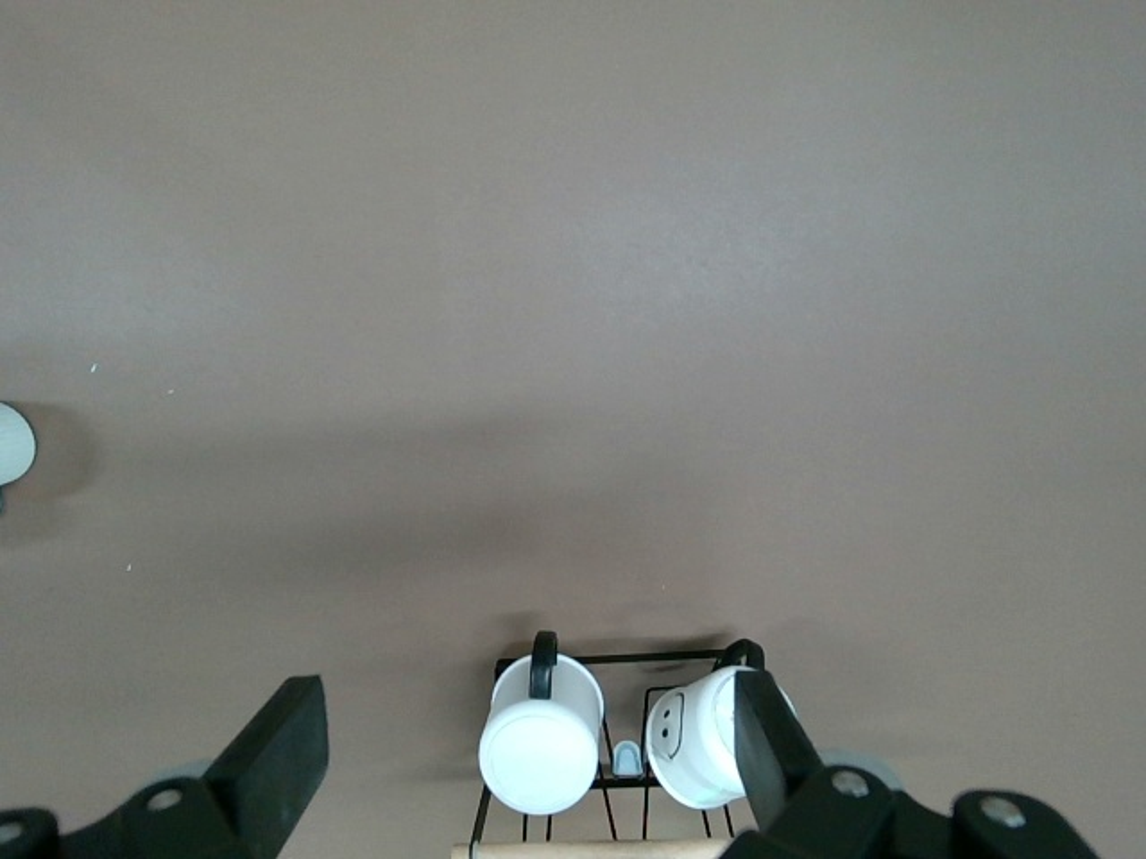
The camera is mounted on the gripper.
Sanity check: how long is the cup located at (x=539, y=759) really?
Around 0.125 metres

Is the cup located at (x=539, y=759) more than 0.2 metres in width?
Nope

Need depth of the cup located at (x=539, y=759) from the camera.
Around 0.483 metres

